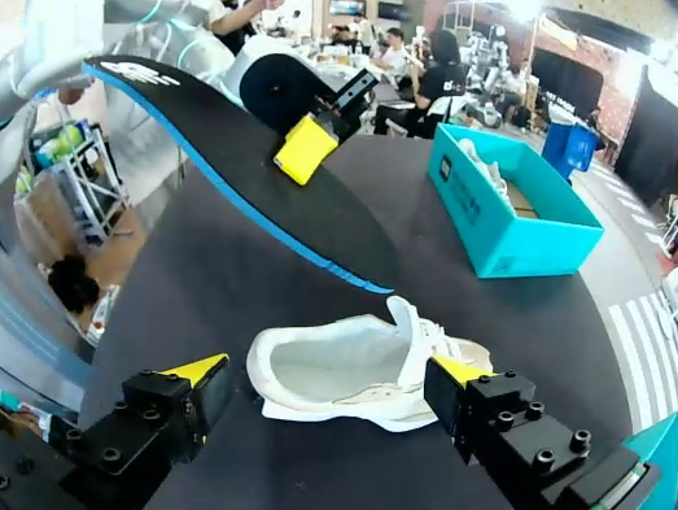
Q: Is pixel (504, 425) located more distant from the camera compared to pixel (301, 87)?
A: no
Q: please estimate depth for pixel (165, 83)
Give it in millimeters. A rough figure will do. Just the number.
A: 107
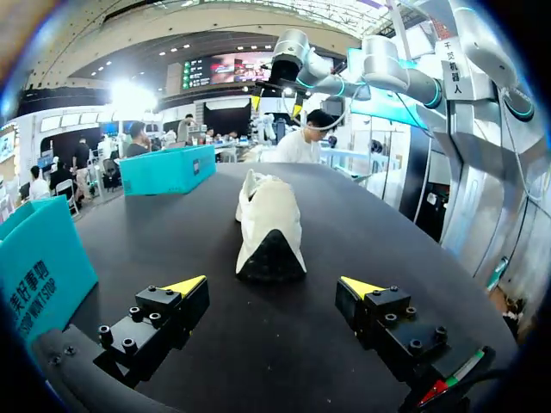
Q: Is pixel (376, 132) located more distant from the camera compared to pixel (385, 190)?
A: yes
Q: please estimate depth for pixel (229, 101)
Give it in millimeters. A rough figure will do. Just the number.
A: 5890
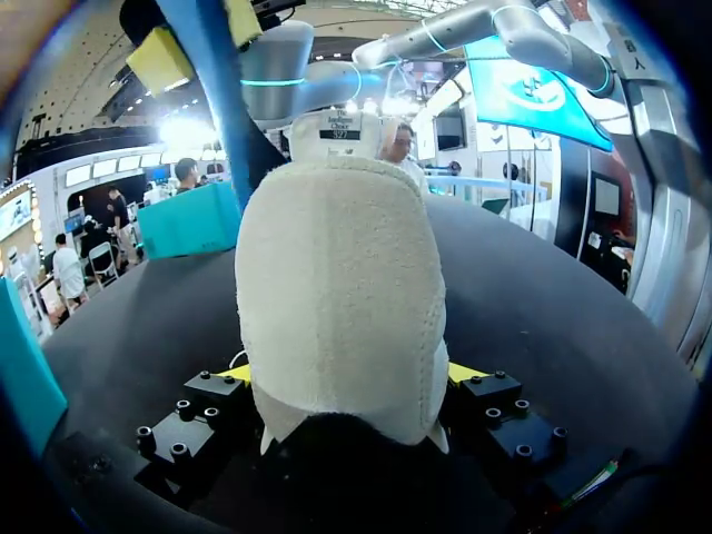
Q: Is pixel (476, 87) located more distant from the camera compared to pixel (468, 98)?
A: no
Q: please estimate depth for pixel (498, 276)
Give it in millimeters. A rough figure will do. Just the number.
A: 247
